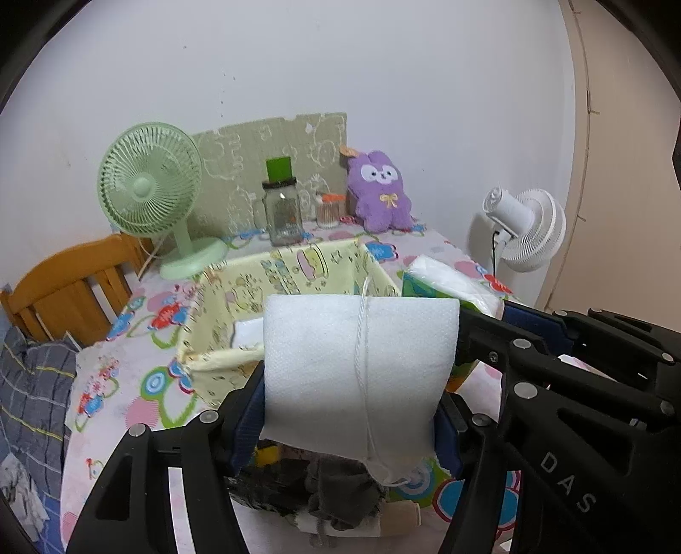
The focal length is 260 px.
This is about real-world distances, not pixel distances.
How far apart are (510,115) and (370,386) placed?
1021 mm

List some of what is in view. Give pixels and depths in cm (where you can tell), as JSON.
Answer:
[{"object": "glass jar", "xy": [284, 212]}, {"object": "green fan", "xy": [149, 187], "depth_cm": 31.3}, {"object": "yellow fabric box", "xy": [221, 323], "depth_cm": 28.2}, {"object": "purple plush", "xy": [378, 191], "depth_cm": 54.8}, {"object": "white tissue pack", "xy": [357, 375], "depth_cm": 8.7}, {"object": "blue plaid cloth", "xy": [30, 383]}]

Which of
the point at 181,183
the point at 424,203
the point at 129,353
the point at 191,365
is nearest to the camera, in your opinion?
the point at 191,365

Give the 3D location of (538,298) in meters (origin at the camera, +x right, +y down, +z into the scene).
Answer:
(1.057, 0.001, 1.133)

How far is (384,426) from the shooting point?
0.09 m

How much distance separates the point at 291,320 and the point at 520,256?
0.78 metres

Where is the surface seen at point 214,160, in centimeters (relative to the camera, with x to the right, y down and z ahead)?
(-30.8, -32.9, 51.1)

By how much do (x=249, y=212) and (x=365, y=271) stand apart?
459 millimetres

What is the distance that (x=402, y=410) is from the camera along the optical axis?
8.4 centimetres

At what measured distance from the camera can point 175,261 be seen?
1.603ft

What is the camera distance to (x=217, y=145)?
492mm

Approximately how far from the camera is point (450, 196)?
0.73 m

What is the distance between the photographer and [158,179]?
1.040 feet

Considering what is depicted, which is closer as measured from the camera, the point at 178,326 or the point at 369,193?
the point at 178,326

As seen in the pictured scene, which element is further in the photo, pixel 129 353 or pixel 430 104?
pixel 430 104

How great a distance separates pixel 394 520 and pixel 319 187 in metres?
0.67

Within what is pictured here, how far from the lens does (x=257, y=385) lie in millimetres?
93

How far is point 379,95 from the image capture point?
0.52 m
